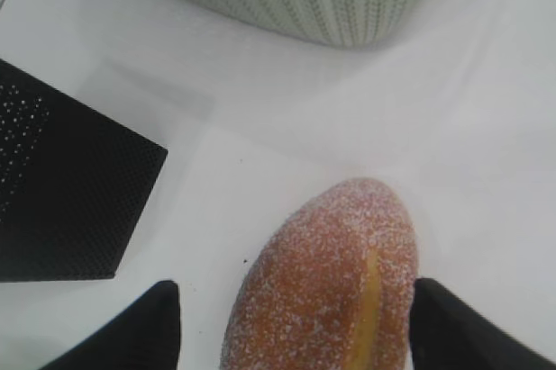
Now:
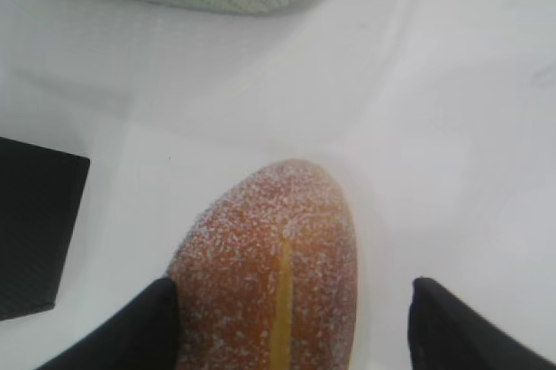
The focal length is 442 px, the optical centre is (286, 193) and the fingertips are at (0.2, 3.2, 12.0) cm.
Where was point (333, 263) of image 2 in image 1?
[412, 273]
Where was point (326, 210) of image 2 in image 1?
[403, 227]
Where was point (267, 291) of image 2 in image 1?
[358, 289]
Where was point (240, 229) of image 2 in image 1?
[337, 233]
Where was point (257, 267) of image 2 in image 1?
[352, 268]
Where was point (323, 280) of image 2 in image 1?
[407, 287]
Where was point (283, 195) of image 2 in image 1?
[366, 209]
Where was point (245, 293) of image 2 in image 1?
[343, 289]
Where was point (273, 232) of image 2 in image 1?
[363, 240]
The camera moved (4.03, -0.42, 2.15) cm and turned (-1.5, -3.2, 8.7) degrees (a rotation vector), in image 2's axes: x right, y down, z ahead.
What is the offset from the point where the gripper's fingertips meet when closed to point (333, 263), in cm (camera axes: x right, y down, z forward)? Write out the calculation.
In image 1: (412, 273)
Lens distortion: small
Without the rotation = (412, 273) rotated by (1.5, 3.2, -8.7) degrees = (449, 240)
Shift in x = 449 − 333 = 116 px
Pixels from centre = 449 − 286 = 163 px
Depth = (focal length × move right − pixels from centre × move ahead) ÷ shift = (442 × 4.03 − 163 × 2.15) ÷ 116 = (1781.26 − 350.45) ÷ 116 = 1430.81 ÷ 116 = 12.3 cm
Right of the camera = (x − centre x) × depth ÷ focal length = (333 − 286) × 12.3 ÷ 442 = 1.3 cm
Down from the camera = (y − centre y) × depth ÷ focal length = (263 − 193) × 12.3 ÷ 442 = 1.9 cm
From the fingertips = (right, down, depth) − fingertips = (1.3, 1.9, 12.3) − (0.2, 3.2, 12.0) = (1.1, -1.3, 0.3) cm
Between the fingers? maybe
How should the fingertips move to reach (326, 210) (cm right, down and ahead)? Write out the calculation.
In image 1: (403, 227)
Lens distortion: small
Without the rotation = (403, 227) rotated by (1.5, 3.2, -8.7) degrees = (433, 196)
Shift in x = 433 − 326 = 107 px
Pixels from centre = 433 − 286 = 147 px
Depth = (focal length × move right − pixels from centre × move ahead) ÷ shift = (442 × 4.03 − 147 × 2.15) ÷ 107 = (1781.26 − 316.05) ÷ 107 = 1465.21 ÷ 107 = 13.7 cm
Right of the camera = (x − centre x) × depth ÷ focal length = (326 − 286) × 13.7 ÷ 442 = 1.2 cm
Down from the camera = (y − centre y) × depth ÷ focal length = (210 − 193) × 13.7 ÷ 442 = 0.5 cm
From the fingertips = (right, down, depth) − fingertips = (1.2, 0.5, 13.7) − (0.2, 3.2, 12.0) = (1.0, -2.7, 1.7) cm
Between the fingers? no
